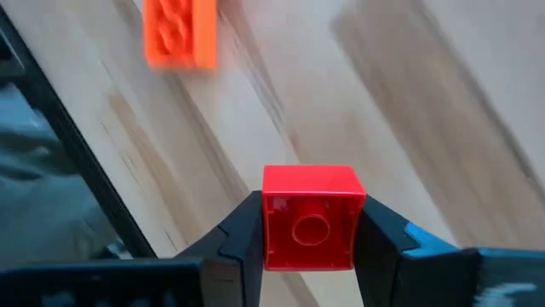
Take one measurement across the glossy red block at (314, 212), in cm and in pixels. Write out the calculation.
True span ≈ 3.6 cm
Edge pixels: (314, 165), (314, 270)
Span in pixels = 270 − 165 = 105 px
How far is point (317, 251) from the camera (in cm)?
9.0
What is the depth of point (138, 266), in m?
0.035
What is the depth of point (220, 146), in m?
0.167
